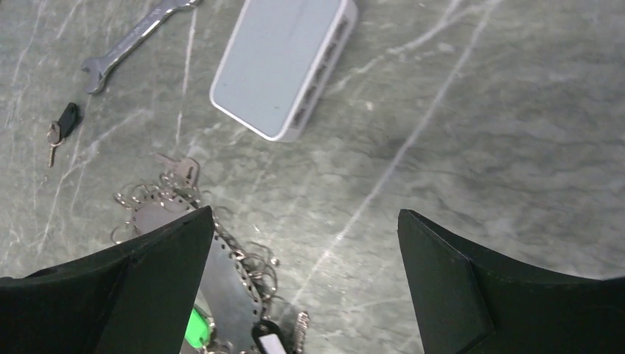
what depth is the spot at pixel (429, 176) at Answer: approx. 19.2 cm
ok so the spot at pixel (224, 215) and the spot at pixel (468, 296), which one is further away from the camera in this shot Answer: the spot at pixel (224, 215)
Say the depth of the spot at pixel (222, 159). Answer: approx. 25.5 cm
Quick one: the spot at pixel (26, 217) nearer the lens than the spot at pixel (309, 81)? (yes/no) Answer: no
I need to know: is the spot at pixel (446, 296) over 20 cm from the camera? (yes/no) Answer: no
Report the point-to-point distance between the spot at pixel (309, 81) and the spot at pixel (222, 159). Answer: approx. 10.2 cm
